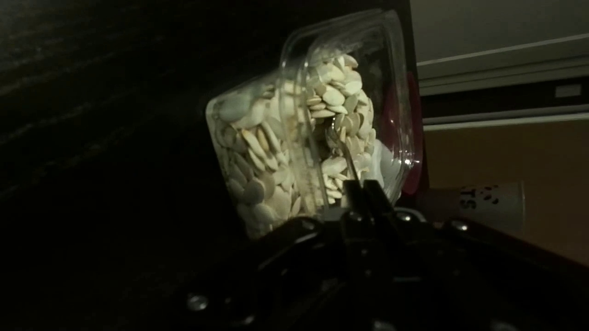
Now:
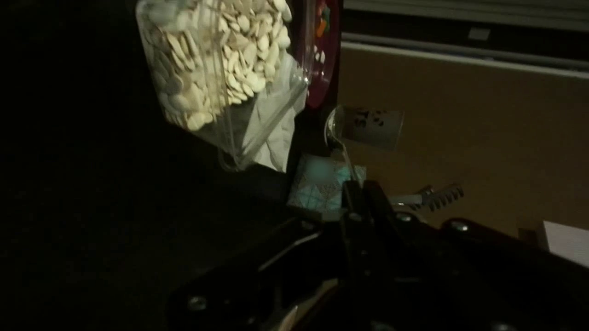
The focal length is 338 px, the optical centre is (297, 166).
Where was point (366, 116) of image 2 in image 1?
[473, 195]
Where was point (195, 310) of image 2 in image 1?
on the gripper
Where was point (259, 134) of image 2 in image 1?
hidden
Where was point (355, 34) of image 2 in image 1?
[425, 117]
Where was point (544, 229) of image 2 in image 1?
out of view
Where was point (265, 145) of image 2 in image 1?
hidden
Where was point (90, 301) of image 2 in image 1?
out of view
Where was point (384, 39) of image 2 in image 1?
[457, 116]
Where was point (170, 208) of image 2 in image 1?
out of view
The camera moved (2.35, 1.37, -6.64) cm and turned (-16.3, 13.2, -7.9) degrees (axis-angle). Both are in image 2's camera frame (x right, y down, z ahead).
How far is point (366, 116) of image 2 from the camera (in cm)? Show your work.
In image 1: (473, 195)
Lens distortion: small
Without the rotation = (473, 195) rotated by (16.3, -13.2, 7.9) degrees = (385, 117)
Parallax in x = 385 - 366 = 19 px
Pixels from centre = 385 - 297 = 88 px
Depth = (focal length * move right - pixels from centre * move ahead) / parallax = (338 * 2.35 - 88 * (-6.64)) / 19 = (794.3 - (-584.32)) / 19 = 1378.62 / 19 = 72.6 cm
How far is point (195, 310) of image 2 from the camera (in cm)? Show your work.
In image 1: it moves with the camera, so can't triangulate
Estimated depth ≈ 8.2 cm
